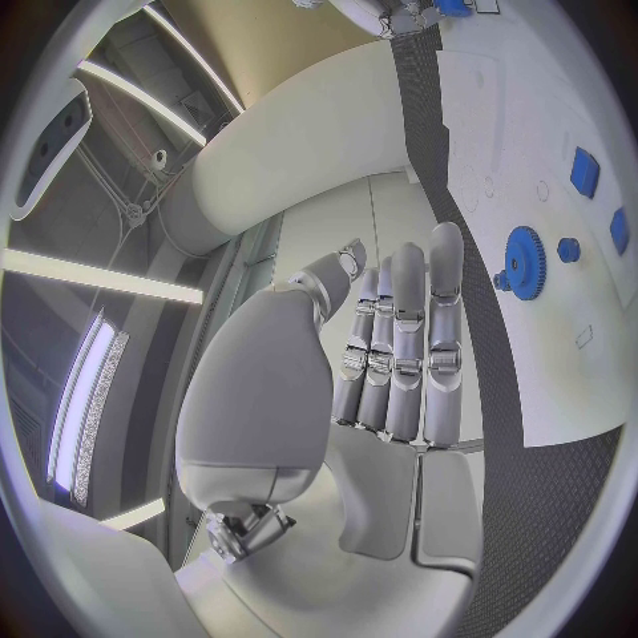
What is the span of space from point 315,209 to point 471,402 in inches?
62.82

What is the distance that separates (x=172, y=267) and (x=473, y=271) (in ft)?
6.802

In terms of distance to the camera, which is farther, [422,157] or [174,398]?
[174,398]

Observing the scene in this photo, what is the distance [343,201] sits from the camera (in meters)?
1.424

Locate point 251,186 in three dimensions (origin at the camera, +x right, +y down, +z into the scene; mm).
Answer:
(-504, -768, 1109)

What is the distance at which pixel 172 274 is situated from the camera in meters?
1.374

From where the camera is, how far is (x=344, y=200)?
142.6 cm

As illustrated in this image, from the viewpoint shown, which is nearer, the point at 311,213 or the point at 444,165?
the point at 444,165

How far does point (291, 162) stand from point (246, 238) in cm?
135.2

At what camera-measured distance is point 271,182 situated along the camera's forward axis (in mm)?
1101

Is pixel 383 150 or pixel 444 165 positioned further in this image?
pixel 383 150

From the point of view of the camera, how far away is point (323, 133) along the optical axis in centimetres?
84.5

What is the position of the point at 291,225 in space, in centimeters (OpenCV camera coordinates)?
(-27.8, -69.8, 155.7)

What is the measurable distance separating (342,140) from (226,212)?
3.210ft

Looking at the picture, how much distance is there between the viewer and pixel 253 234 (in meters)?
2.221

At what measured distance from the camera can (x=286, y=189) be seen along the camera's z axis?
115.8 centimetres

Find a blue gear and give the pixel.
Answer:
(525, 261)

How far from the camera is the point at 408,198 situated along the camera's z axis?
46.63 inches
